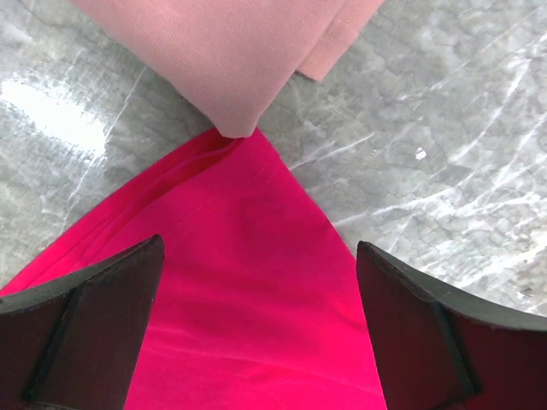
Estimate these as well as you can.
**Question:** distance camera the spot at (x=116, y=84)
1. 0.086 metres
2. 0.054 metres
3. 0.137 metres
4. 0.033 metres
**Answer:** 3. 0.137 metres

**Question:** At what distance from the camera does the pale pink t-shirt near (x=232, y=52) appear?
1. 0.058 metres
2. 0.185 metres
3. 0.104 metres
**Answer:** 3. 0.104 metres

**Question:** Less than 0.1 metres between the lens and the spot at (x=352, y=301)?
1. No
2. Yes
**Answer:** 1. No

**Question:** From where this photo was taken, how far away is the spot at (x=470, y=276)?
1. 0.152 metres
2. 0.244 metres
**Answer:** 2. 0.244 metres

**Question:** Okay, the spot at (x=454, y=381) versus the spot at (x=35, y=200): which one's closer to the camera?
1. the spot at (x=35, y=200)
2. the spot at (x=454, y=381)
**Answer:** 2. the spot at (x=454, y=381)

